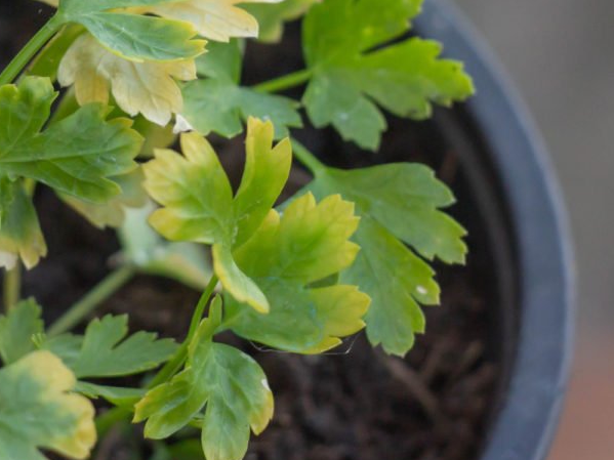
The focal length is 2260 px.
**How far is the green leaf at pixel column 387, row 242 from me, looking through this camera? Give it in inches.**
Estimated at 9.7 inches.

